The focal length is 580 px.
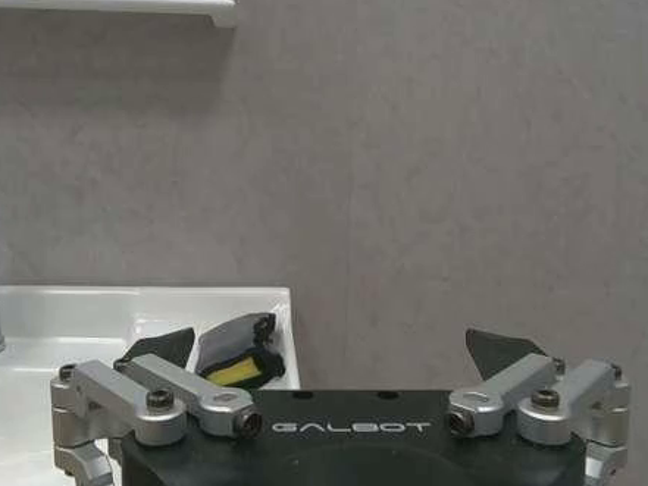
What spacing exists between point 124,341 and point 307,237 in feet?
0.952

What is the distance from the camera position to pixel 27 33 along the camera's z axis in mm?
723

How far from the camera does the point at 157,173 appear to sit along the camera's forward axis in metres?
0.782

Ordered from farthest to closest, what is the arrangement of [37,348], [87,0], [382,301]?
[382,301] > [37,348] > [87,0]

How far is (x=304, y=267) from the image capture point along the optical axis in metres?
0.836

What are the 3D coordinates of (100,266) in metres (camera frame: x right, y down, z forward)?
(-0.314, 0.033, 0.800)

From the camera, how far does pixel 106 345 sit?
2.530ft

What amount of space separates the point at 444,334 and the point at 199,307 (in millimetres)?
367

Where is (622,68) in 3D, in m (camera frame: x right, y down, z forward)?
(0.431, -0.254, 0.828)

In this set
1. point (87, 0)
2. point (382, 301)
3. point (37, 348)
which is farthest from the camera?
point (382, 301)

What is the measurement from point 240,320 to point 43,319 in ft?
0.940

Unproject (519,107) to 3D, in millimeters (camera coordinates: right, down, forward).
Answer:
(280, -195, 823)

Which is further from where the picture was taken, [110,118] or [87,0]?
[110,118]

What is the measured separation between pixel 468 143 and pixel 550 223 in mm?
178

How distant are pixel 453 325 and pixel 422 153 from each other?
26.4cm

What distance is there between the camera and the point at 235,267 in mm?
823

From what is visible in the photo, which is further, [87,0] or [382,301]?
[382,301]

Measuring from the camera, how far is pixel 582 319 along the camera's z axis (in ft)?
2.963

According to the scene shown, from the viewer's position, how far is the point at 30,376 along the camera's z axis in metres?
0.692

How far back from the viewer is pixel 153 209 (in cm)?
79.1

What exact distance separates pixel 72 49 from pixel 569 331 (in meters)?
0.829

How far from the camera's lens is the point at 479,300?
2.878 feet
